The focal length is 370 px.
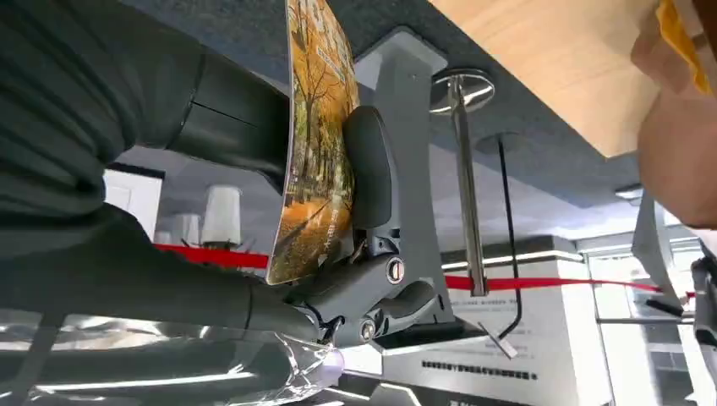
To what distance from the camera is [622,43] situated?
0.317 metres

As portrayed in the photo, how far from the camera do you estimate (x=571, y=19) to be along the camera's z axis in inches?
11.35

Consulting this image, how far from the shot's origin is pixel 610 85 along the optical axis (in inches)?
14.50

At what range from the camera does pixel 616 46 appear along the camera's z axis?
31.9cm

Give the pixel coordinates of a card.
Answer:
(317,152)

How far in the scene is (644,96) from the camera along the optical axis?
39.1cm

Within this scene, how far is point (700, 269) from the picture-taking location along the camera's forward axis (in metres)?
1.531

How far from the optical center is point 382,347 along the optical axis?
35.79 inches

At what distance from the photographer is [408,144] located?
1.302 m
